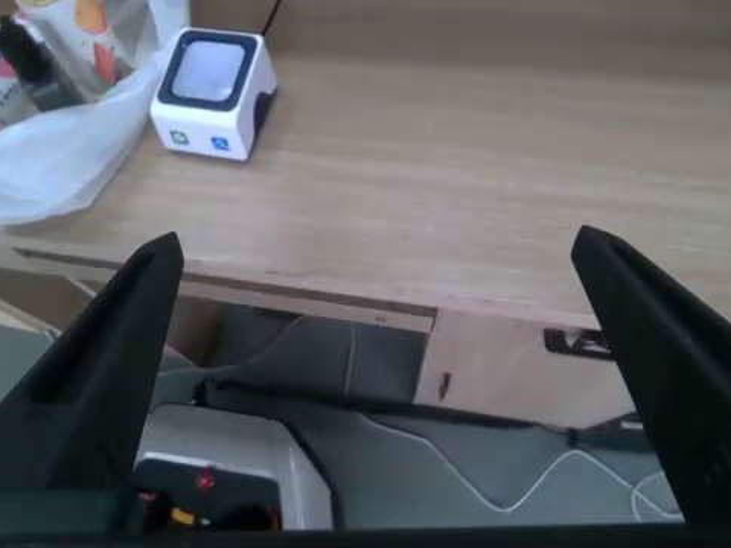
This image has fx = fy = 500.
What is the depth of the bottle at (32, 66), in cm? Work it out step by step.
Actual span ≈ 3.5 cm
Edge pixels: (19, 77), (49, 54)
Apparent span = sqrt((49 - 19)^2 + (77 - 54)^2) = 38 px
Depth = focal length * actual span / apparent span = 500 * 3.5 / 38 = 46.1 cm
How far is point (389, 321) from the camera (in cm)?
57.0
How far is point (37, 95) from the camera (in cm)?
45.8
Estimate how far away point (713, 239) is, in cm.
44.4
